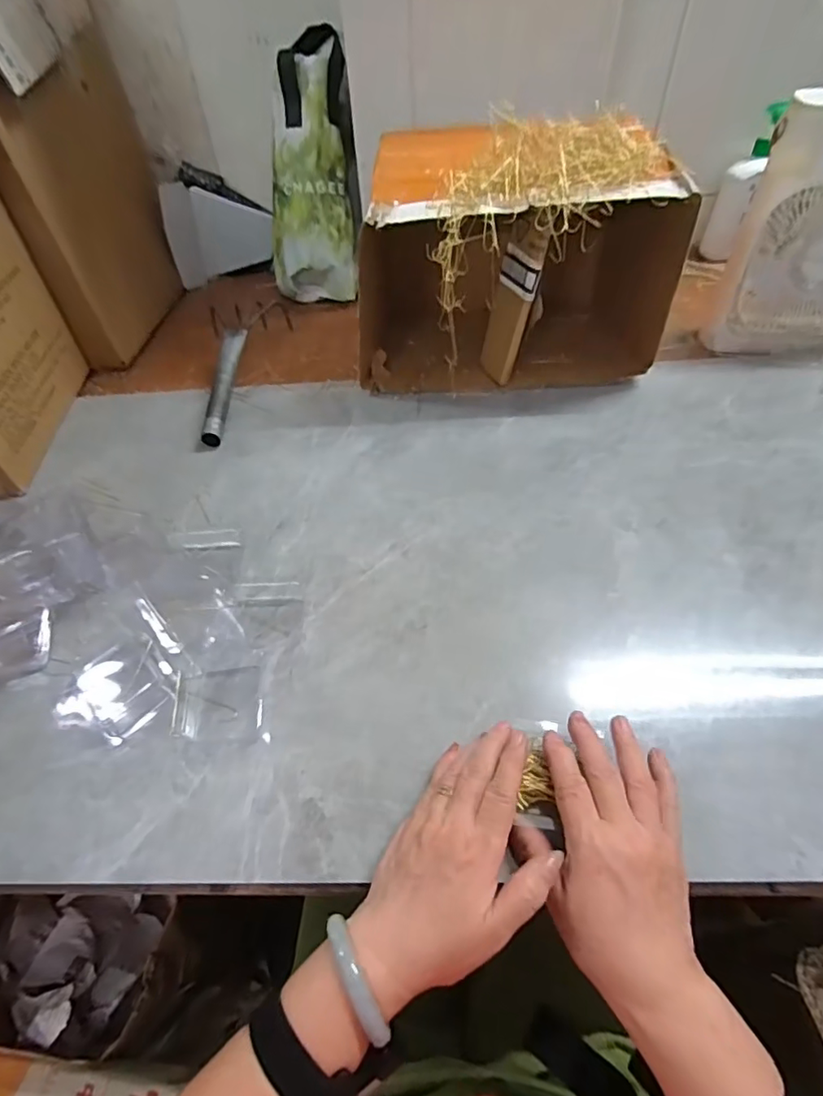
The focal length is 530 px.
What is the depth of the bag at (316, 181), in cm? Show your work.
Edges: (316, 25), (316, 302)
Physical span ≈ 40.7 cm
Span in the image = 302 − 25 = 277 px
Distance from the camera = focal length × physical span ÷ span in the image = 530 × 40.7 ÷ 277 = 77.9 cm
